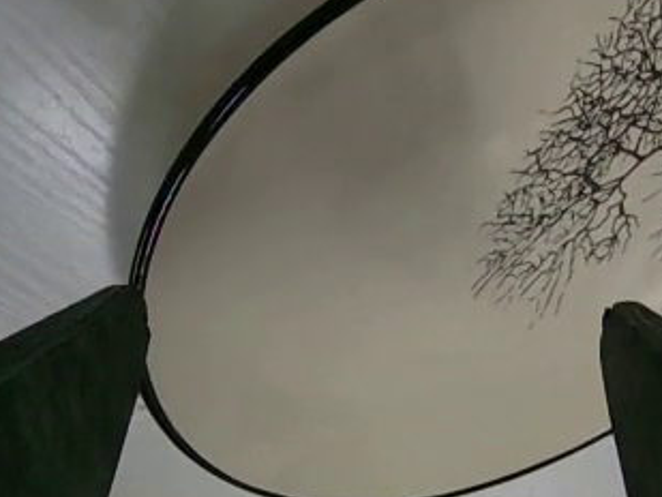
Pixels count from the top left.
Query: I'd like to know how much farther the point at [408, 378] is than the point at [461, 71] from where the camera is.
Result: about 7.4 cm
Query: Say how much deeper the point at [307, 463] sits than the point at [414, 28].
Result: about 8.3 cm
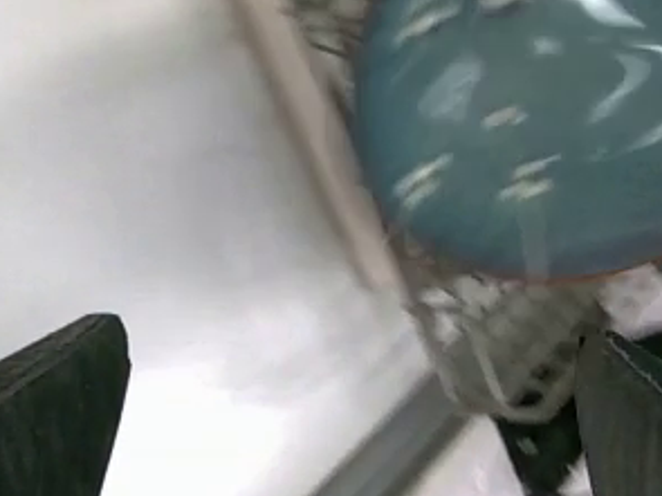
Query: I'd like to know how much farther the point at [254, 306] is than the point at [7, 37] from where the camera is.
Result: about 9.3 cm
